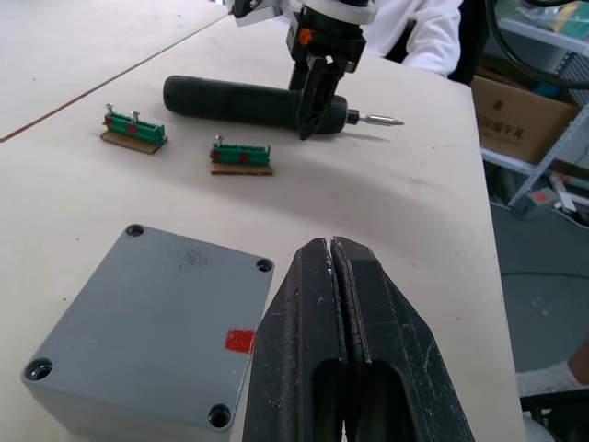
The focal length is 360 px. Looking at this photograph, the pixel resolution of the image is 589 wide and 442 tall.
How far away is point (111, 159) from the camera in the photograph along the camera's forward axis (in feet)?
0.907

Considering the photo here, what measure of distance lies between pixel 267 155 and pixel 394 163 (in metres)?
0.134

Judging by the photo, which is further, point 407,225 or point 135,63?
point 135,63

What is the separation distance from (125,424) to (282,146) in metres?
0.254

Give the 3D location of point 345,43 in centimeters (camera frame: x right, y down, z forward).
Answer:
(3.7, -13.3, 27.2)

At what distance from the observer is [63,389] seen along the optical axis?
11.6 centimetres

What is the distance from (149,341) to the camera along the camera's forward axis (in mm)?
133

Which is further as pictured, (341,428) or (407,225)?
(407,225)

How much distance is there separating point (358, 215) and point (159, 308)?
7.25 inches

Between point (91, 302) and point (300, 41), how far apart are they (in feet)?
0.773

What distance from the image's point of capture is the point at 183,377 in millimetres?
126

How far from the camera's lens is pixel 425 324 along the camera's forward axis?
6.7 centimetres

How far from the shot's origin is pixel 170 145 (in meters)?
0.304

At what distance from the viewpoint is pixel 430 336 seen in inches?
2.57

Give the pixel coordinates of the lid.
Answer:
(185,267)

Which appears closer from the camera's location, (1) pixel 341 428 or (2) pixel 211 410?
(1) pixel 341 428

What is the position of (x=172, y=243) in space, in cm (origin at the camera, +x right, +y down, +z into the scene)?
(-5.7, 1.1, 16.6)

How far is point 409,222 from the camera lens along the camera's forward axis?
0.299 metres

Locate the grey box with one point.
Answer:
[139,304]
